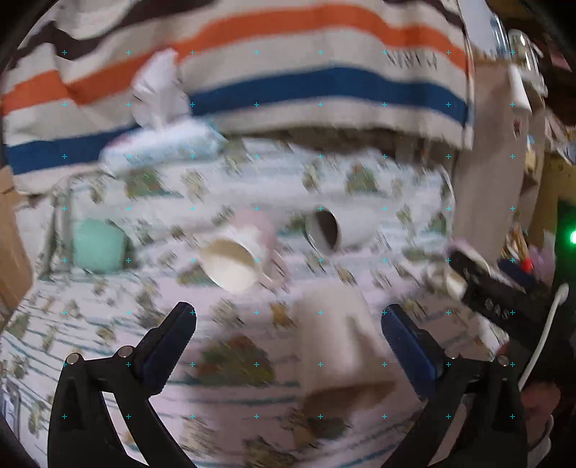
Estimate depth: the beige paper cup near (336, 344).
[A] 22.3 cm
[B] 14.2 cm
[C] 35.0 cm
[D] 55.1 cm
B
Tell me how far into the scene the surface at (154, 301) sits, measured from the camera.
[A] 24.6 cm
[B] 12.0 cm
A
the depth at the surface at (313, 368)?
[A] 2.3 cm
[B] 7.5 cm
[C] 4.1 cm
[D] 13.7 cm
D
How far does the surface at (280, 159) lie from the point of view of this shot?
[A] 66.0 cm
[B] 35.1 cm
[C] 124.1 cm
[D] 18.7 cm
B
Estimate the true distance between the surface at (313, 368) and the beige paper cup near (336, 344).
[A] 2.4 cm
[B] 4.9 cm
A
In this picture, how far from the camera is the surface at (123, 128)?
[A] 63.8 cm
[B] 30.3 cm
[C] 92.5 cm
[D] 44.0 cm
B
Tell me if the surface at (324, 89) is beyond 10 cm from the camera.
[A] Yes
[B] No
A
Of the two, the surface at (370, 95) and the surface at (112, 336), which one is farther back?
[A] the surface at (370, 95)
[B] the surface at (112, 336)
A
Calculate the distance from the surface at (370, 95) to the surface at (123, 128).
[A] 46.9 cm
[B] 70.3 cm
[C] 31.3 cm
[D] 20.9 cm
A
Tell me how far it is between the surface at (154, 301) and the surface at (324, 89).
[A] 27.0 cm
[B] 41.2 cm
B
